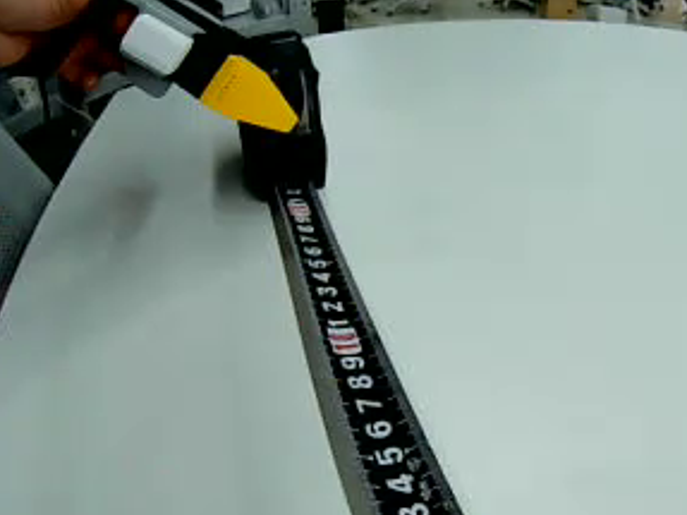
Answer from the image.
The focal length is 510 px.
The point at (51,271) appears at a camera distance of 264 millimetres.
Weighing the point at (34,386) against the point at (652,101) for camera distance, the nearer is the point at (34,386).
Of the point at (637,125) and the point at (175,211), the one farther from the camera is the point at (637,125).
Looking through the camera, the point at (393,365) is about 177 millimetres away.
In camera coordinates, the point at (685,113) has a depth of 357 millimetres.
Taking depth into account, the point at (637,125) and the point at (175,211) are 330 millimetres apart.
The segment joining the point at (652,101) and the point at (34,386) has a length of 488 millimetres.
